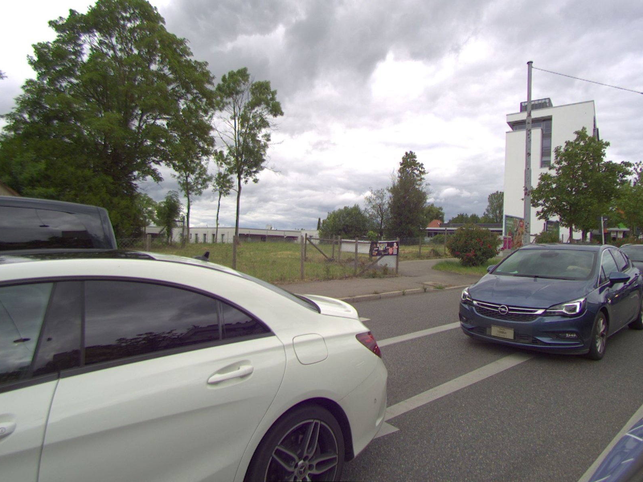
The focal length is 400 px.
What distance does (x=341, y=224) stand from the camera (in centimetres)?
5514

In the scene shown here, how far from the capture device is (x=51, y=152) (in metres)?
20.7

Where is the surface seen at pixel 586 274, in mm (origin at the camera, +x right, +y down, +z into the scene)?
(4209, 505, 6362)

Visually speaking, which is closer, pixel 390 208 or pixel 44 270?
pixel 44 270

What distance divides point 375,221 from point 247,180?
3128cm

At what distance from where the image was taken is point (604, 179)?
25.0 m

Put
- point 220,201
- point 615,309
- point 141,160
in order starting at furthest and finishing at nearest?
point 220,201, point 141,160, point 615,309

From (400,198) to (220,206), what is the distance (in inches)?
1134

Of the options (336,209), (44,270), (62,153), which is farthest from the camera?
(336,209)

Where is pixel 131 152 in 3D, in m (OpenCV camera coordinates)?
(-11.96, -5.35, 24.95)

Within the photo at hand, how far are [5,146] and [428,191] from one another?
49.6m

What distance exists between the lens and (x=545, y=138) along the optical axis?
72.1m

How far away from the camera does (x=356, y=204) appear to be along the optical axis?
57.6 metres

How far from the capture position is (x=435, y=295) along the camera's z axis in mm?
10494

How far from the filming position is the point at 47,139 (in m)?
21.2

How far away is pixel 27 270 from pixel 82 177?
912 inches

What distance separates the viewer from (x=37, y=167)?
19.5 m

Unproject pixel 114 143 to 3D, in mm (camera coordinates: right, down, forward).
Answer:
(-11730, -5334, 22472)

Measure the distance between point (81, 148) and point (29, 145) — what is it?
8.34 ft

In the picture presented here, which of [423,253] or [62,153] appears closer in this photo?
[62,153]

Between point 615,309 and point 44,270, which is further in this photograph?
point 615,309

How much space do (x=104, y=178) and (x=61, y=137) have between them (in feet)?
10.2

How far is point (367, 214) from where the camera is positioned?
61786mm
